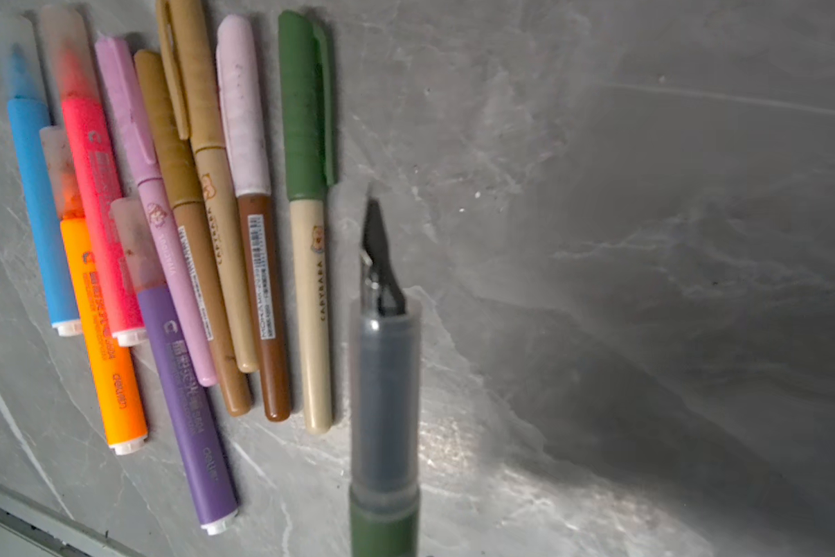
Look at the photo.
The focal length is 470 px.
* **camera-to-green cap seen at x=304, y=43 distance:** 0.157 m
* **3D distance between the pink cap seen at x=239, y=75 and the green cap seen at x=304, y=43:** 0.027 m
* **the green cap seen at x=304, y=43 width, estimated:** 0.017 m
